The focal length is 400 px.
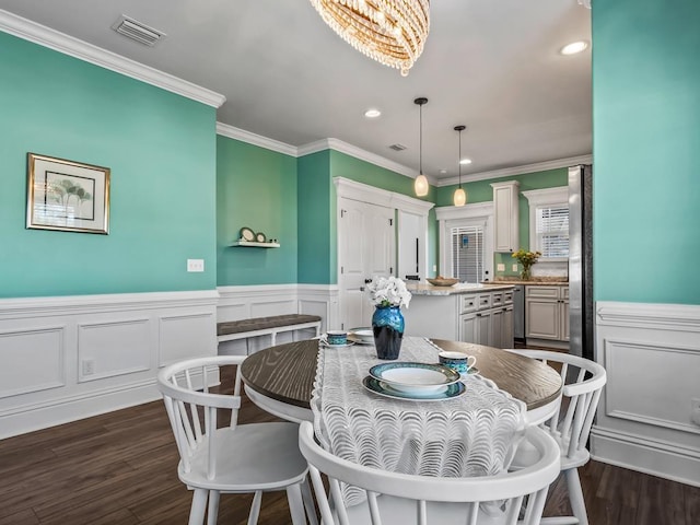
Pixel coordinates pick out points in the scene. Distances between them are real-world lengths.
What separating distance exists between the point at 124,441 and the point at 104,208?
1.72 m

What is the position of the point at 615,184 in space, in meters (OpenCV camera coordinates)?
(1.53, -0.45, 2.29)

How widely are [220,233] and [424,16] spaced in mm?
3391

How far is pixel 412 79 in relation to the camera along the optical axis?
138 inches

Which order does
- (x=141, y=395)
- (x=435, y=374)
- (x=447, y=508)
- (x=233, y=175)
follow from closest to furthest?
(x=447, y=508) < (x=435, y=374) < (x=141, y=395) < (x=233, y=175)

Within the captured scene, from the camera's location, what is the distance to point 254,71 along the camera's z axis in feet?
11.1

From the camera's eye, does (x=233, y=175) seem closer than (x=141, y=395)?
No

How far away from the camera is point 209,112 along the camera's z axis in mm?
3791

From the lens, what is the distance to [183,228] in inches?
141

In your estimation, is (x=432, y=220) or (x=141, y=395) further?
(x=432, y=220)

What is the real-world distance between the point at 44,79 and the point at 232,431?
289 cm

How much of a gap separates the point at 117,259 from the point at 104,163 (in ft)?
2.48

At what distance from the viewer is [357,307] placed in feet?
17.8

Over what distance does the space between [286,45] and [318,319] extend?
3093 millimetres

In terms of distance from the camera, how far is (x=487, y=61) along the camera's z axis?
3.21m

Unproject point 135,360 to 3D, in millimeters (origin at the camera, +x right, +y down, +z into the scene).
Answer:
(-1752, 798, 3232)

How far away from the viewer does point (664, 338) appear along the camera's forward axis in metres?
2.14

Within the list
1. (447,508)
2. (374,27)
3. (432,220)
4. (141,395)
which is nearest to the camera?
(447,508)

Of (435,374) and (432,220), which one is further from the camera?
(432,220)

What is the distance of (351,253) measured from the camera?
212 inches

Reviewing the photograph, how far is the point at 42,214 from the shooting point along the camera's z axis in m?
2.78

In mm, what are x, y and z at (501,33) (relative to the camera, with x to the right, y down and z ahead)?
(1084, -1639, 2836)

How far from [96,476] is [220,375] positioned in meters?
1.91
